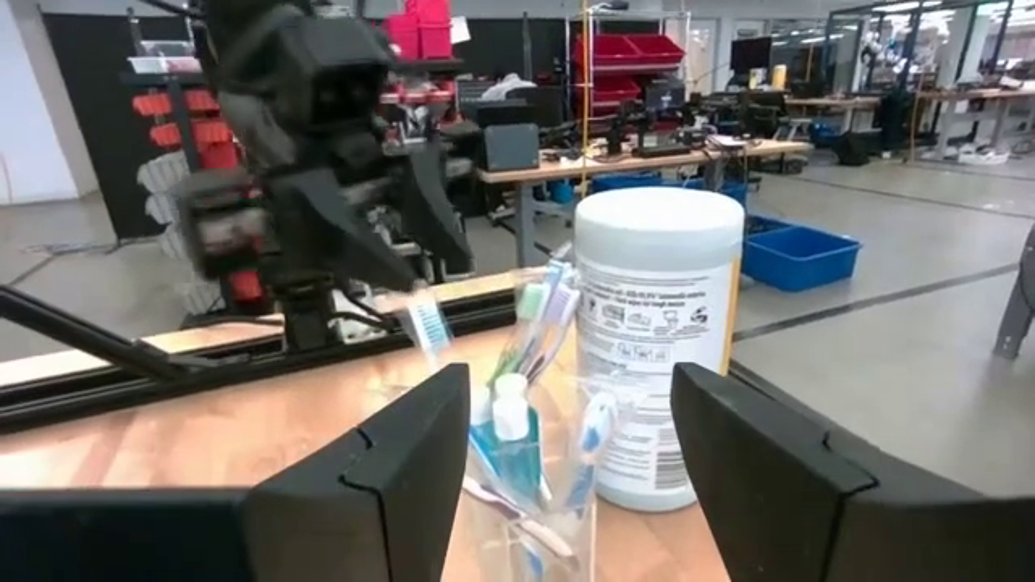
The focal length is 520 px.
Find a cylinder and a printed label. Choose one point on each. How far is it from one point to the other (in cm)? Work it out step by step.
Cylinder: at (659, 235), depth ≈ 29.4 cm
Printed label: at (652, 314), depth ≈ 31.0 cm
Offset in the image plane ≈ 4.5 cm
Depth offset = 31.0 − 29.4 = 1.6 cm
Total distance = √(offset in the image plane² + depth offset²) = √(4.5² + 1.6²) = 4.8 cm
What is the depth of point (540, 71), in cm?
481.0
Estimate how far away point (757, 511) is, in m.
0.075
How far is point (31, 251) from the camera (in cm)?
364.8
